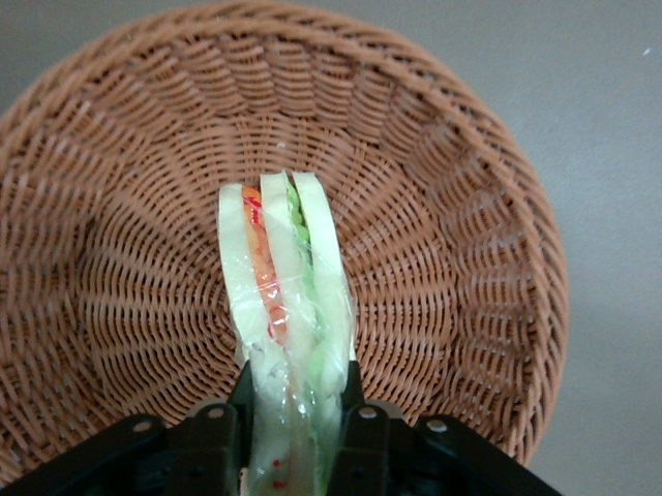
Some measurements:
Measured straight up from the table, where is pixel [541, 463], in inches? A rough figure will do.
0 inches

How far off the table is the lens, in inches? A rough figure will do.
9 inches

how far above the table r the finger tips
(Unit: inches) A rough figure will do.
3 inches

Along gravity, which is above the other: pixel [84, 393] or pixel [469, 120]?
pixel [469, 120]

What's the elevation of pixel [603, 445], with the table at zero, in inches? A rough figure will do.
0 inches

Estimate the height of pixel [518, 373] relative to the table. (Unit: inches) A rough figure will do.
2 inches

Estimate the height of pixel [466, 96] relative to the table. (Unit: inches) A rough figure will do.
2 inches

